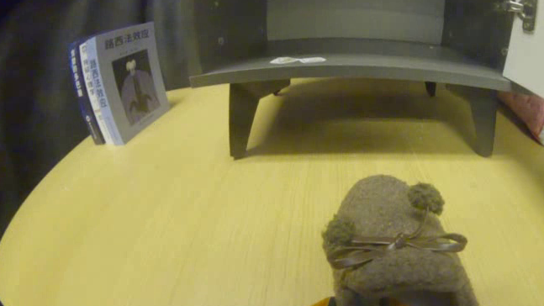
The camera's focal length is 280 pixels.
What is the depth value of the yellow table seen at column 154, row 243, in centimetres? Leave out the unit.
25.0

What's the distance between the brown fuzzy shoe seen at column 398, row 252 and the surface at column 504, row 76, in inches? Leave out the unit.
10.7

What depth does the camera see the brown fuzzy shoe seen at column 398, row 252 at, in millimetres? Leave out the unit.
109

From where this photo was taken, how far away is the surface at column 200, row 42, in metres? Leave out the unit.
0.261

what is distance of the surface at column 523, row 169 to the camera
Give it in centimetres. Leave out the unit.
25.2

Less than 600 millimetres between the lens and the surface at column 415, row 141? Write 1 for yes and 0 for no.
1

